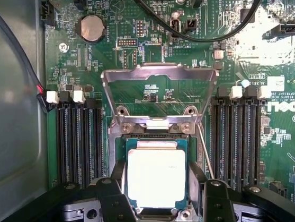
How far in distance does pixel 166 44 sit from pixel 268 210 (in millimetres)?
127

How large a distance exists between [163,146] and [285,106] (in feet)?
0.335

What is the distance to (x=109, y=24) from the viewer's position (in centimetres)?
16.6

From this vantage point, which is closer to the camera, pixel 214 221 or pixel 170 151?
pixel 214 221

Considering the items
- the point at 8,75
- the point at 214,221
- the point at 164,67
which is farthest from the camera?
the point at 8,75

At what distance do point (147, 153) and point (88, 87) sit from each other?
0.234 ft

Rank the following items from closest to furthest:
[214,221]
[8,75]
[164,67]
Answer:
[214,221], [164,67], [8,75]

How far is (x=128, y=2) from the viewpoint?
16.4cm

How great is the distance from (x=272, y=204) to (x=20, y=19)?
0.180 metres

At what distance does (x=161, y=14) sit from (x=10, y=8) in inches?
4.16

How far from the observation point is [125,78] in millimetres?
113

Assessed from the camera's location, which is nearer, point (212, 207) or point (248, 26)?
point (212, 207)

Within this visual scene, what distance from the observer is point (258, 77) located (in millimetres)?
166

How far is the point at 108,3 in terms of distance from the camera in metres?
0.165

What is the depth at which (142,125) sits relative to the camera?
0.164 metres

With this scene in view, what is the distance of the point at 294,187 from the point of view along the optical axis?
0.171 metres

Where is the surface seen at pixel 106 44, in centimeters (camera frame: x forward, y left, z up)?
(16.7, 3.3, 5.4)

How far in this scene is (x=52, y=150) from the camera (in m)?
0.171

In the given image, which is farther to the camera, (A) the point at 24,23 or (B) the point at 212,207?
(A) the point at 24,23

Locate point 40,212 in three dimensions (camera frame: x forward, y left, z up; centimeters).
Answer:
(7.8, 4.1, -3.9)

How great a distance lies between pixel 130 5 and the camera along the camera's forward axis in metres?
0.165

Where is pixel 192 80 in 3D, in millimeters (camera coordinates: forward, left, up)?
(167, -36, 24)

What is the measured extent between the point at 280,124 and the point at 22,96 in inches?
7.74
